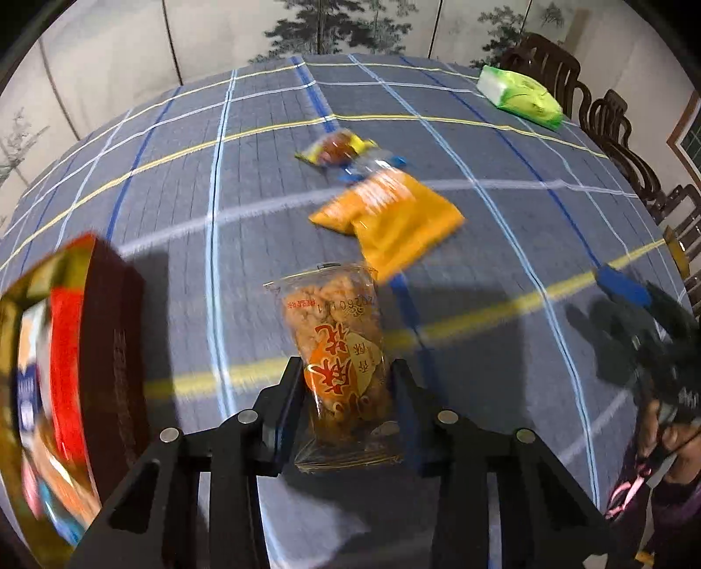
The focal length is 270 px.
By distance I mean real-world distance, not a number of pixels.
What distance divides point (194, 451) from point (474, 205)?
22.1 cm

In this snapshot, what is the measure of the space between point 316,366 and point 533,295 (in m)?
0.150

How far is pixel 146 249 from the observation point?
151 mm

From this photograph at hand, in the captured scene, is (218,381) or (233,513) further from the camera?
(218,381)

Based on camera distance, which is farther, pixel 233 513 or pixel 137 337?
pixel 137 337

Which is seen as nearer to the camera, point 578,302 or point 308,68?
point 578,302

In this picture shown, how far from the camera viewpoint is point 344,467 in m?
0.106

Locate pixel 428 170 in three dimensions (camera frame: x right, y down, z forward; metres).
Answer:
(0.064, -0.102, 0.195)

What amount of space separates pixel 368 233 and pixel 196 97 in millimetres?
363

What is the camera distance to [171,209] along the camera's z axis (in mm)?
166

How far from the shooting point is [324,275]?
0.395 ft

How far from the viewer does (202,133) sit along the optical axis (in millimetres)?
212

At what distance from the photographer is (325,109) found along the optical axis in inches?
9.10

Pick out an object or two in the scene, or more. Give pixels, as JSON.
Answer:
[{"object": "clear snack packet", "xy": [338, 345]}, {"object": "red box", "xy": [109, 350]}]

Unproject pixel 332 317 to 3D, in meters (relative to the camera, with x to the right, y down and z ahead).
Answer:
(-0.007, 0.008, 0.108)

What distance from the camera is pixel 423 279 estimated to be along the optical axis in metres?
0.152

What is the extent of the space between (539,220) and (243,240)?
0.236 m

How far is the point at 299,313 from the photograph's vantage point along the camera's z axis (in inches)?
4.40
